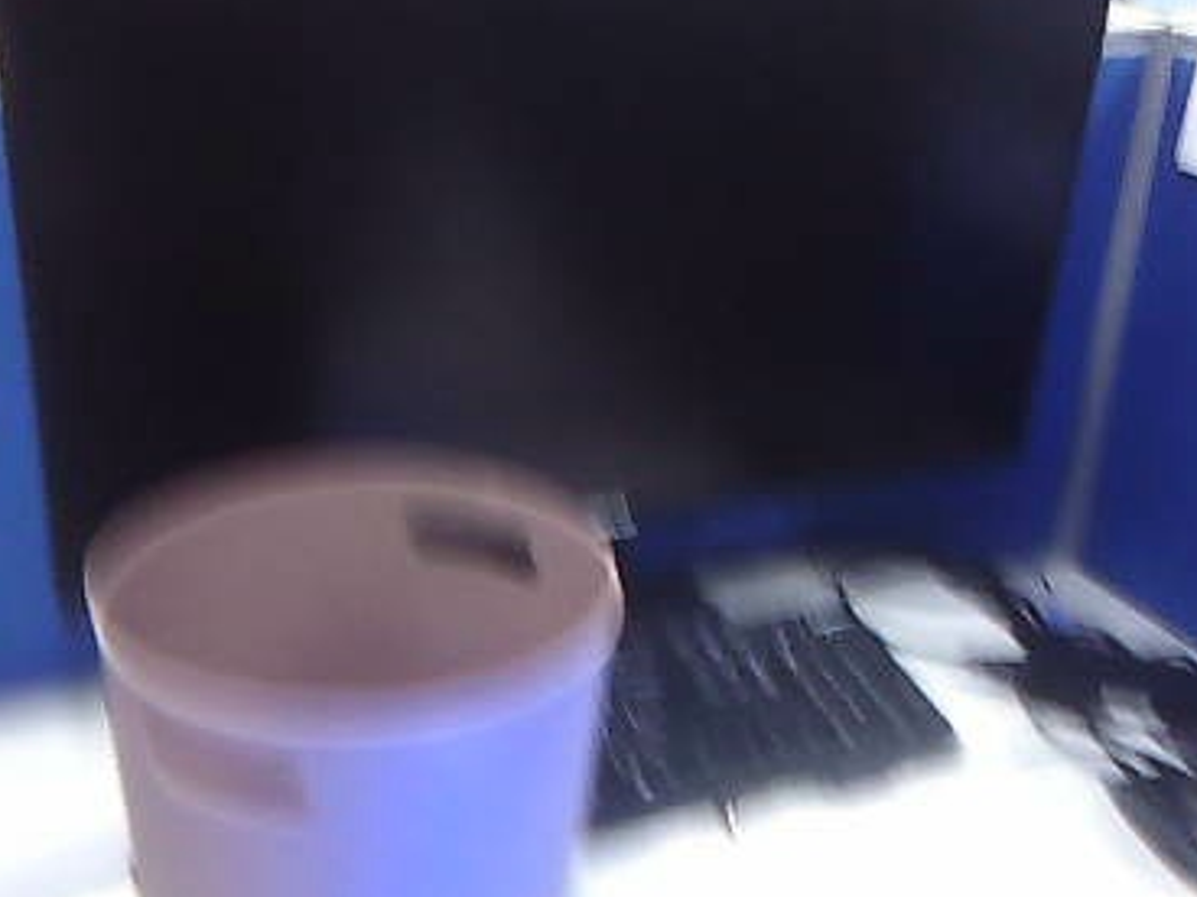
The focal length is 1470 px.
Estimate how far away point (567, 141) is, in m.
0.769
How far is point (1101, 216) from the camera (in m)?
1.158
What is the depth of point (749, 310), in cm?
85.9
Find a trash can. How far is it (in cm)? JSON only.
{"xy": [352, 749], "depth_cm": 48.6}
